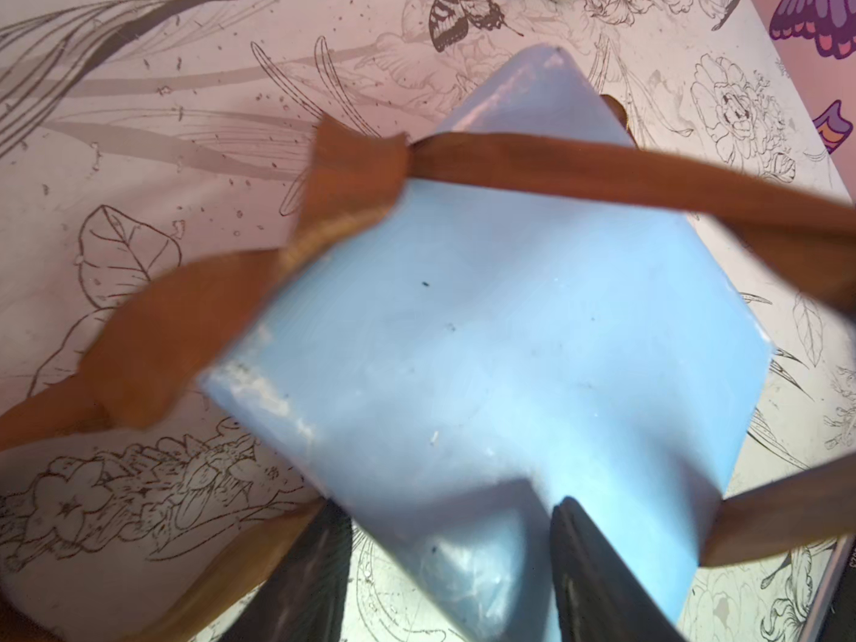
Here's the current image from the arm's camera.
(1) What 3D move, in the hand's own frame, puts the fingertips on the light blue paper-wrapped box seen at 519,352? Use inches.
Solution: Move the gripper 0.6 in to the right, 1.2 in up and 0.8 in forward.
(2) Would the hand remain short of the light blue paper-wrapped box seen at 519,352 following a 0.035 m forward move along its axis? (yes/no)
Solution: no
